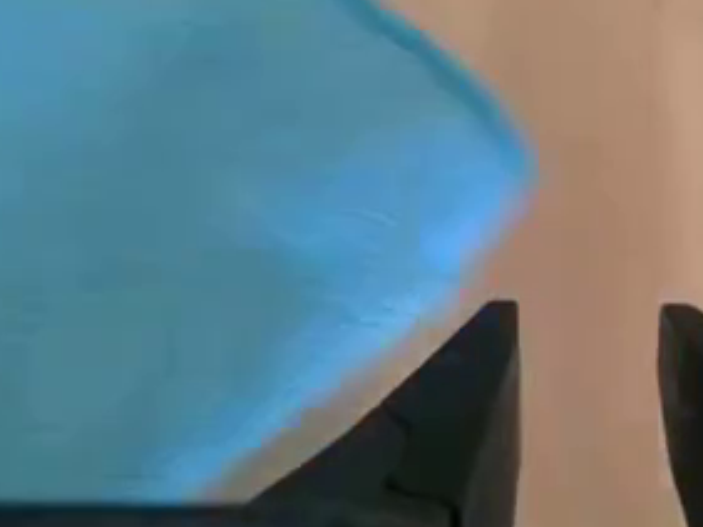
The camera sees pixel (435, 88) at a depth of 0.17 m.
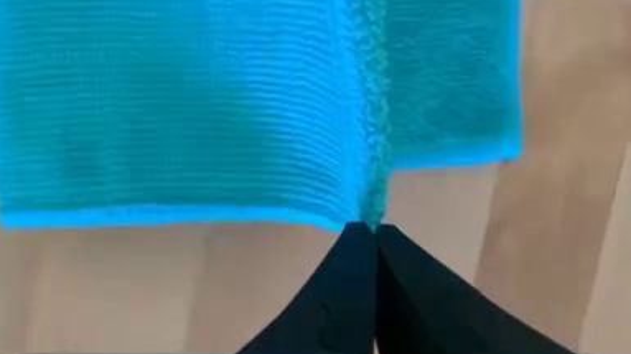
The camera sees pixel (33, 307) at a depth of 0.16 m.
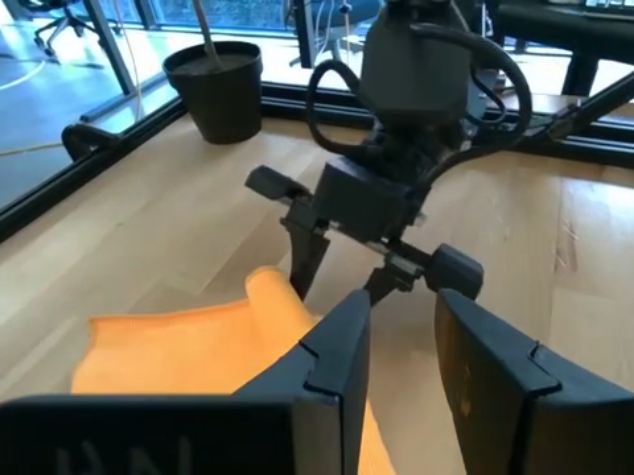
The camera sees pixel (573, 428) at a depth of 0.04 m.
